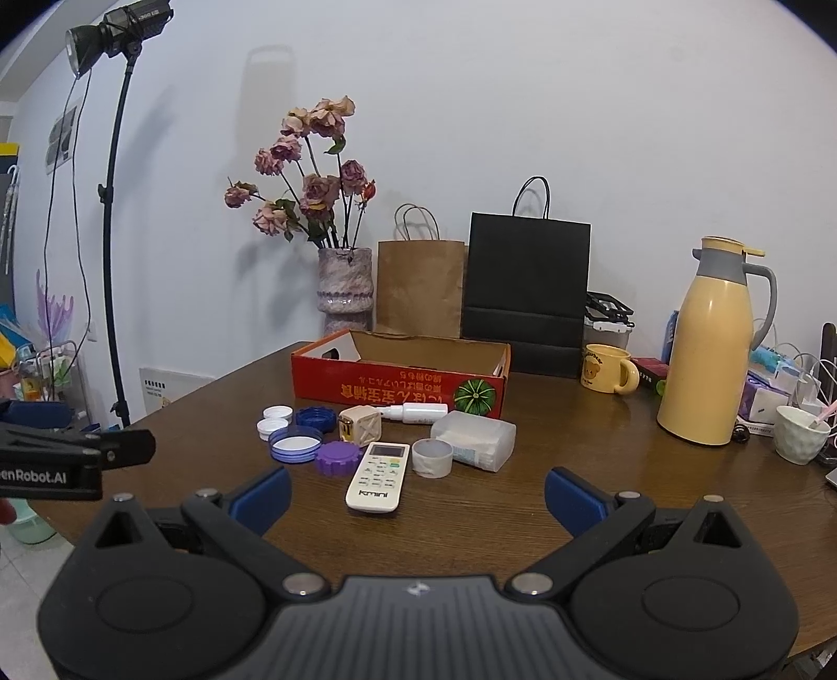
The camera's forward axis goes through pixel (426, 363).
1. Relative to the camera, where is the white remote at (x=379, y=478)? Axes are x forward, y right, z down; units are inches.
(14.3, -1.5, 3.8)
2. Give the position of the tape roll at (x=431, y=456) in the camera frame (x forward, y right, z down), in inches.
(16.3, 0.5, 3.4)
